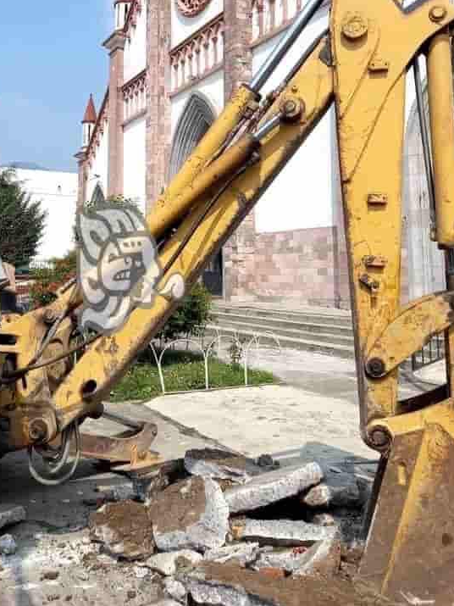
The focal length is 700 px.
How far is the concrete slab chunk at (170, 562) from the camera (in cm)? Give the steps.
Opposite edges: (145, 565), (203, 557)
True size: about 29.4 cm
Size in pixels = sqrt((203 - 145)^2 + (565 - 557)^2) = 59 px
Distance from the camera = focal length * true size / size in pixels = 700 * 29.4 / 59 = 348.8 cm
